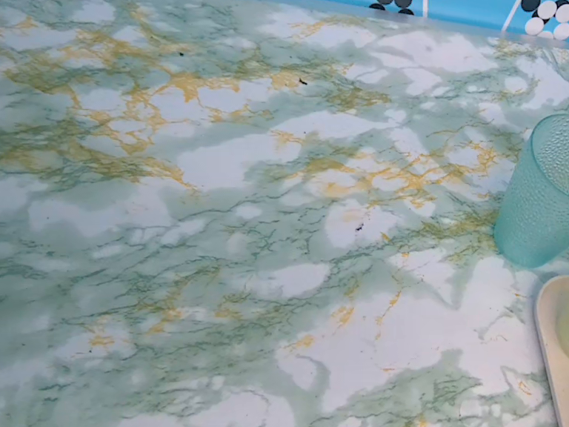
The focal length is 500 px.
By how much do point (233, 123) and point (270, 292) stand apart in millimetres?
153

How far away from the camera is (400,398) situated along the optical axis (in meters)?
0.35

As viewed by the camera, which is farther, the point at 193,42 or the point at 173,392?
the point at 193,42

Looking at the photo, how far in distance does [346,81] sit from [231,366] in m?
0.27

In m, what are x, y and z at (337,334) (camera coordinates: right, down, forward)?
(0.040, 0.082, 0.374)

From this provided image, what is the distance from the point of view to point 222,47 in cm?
51.8

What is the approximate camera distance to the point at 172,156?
45.5cm

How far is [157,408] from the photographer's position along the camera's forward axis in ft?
1.17

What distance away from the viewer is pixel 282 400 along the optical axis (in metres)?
0.35

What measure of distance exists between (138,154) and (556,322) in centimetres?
35.5

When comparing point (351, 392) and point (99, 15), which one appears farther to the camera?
point (99, 15)

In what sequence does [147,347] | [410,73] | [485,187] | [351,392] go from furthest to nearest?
[410,73]
[485,187]
[147,347]
[351,392]

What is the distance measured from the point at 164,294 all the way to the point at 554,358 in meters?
0.29

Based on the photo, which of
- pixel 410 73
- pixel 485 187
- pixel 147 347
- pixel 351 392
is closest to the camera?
pixel 351 392

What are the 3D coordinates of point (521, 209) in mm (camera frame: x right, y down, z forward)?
(172, -3, 339)

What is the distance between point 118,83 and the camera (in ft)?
1.62

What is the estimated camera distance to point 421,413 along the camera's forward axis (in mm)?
342

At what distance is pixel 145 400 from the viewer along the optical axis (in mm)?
360

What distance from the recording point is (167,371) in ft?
1.21

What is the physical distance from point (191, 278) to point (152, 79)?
0.598ft

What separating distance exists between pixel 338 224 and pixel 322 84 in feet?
0.48

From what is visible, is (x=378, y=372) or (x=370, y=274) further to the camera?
(x=370, y=274)

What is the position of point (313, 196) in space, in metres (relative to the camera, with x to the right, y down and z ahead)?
(0.028, -0.014, 0.435)
